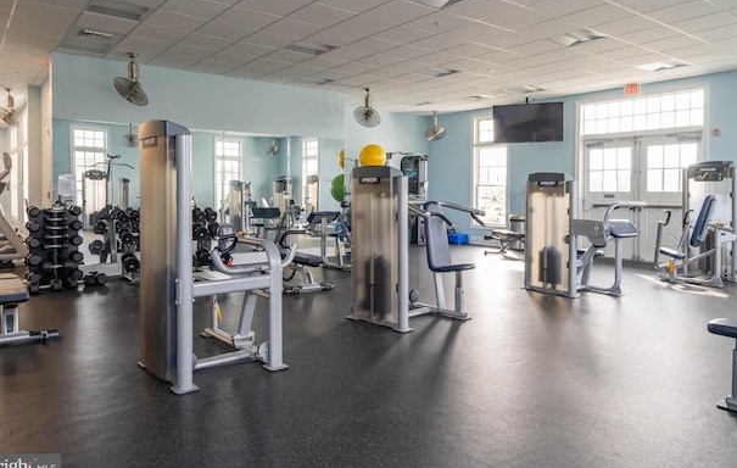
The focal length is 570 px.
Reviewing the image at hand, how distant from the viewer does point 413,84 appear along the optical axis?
9.47 metres

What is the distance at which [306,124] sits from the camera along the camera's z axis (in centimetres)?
993

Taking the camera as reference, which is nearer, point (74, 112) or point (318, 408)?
point (318, 408)

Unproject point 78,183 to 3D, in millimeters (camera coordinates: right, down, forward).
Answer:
(-3872, -675, 7656)

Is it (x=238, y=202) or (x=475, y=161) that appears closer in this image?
(x=238, y=202)

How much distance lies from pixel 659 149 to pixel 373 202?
657 cm

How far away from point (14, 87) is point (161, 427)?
9.37 m

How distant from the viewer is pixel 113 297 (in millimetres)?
6241

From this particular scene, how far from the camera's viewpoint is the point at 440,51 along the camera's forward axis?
731cm

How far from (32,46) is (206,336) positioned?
4976 millimetres

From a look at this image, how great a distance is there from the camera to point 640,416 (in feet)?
9.73

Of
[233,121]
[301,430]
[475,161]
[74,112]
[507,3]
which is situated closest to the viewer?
[301,430]

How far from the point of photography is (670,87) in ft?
29.8

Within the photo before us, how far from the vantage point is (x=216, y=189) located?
874 centimetres

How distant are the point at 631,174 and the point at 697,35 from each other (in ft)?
11.7

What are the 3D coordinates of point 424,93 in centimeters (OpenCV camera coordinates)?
(101, -252, 1026)

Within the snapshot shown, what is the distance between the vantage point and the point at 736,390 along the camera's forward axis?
306 cm

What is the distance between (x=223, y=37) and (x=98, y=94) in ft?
7.53

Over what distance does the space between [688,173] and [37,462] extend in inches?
322

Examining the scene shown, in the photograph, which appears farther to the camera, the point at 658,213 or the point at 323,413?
the point at 658,213

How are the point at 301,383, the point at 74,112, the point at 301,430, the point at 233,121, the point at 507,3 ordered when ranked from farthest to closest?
the point at 233,121
the point at 74,112
the point at 507,3
the point at 301,383
the point at 301,430

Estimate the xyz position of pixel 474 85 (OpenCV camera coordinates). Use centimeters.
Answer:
(178, -248, 957)

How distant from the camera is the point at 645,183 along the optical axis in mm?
9647
